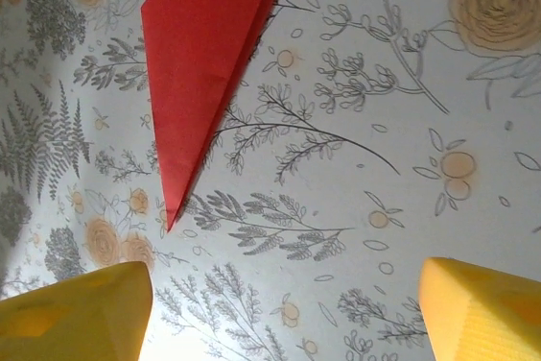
Looking down the gripper's axis, the fingertips are behind the plane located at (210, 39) by 0.141 metres.
Measured in the wrist cam image, the plane's vertical distance from the end effector's aim line is 0.032 metres up.
The lateral shift required before the jaws line up with the plane is 0.039 metres left.
